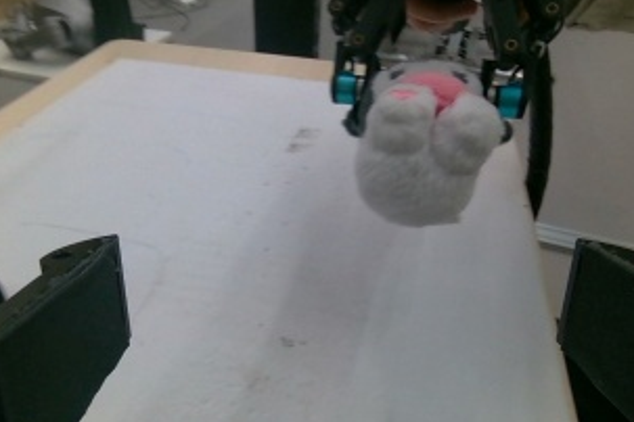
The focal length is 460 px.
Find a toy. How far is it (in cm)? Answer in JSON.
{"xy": [436, 130], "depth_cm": 16.4}
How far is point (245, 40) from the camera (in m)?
2.62
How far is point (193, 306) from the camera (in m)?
0.30
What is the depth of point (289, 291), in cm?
31.3
